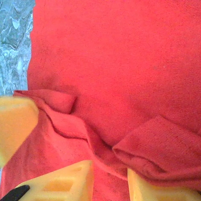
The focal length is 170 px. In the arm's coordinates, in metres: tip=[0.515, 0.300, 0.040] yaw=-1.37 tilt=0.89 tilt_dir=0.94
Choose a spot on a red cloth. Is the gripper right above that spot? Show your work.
Red cloth: pixel (142, 56)
Going straight down, the gripper lands at: (115, 165)
Gap right in the image ≈ 0.018 m
Gap up in the image ≈ 0.064 m
Image right, in the arm's axes = (cos(yaw), sin(yaw)) = (cos(-1.37), sin(-1.37)) = (0.199, -0.980)
Image up, in the arm's axes = (-sin(yaw), cos(yaw)) = (0.980, 0.199)
Move = gap right · image right + gap up · image up = 0.018 · (0.199, -0.980) + 0.064 · (0.980, 0.199) = (0.066, -0.005) m
New position = tip + move = (0.515, 0.300) + (0.066, -0.005) = (0.581, 0.295) m
Distance to move = √(0.066² + (-0.005)²) = 0.066 m
Lined up (within 0.02 m)? 0.066 ≥ 0.02, so no
